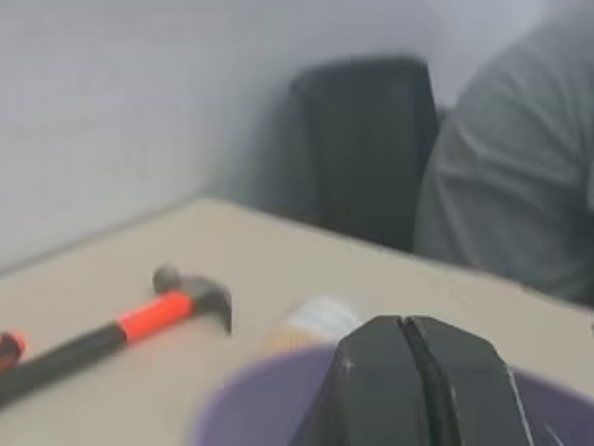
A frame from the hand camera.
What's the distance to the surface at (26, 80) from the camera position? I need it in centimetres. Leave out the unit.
64.6
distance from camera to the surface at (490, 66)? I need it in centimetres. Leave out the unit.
98.2
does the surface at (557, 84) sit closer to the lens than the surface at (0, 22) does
no
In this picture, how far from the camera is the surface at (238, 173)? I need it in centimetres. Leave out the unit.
90.4
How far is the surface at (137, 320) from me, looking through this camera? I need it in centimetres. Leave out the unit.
60.4
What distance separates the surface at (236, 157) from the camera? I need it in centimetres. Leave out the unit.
89.7
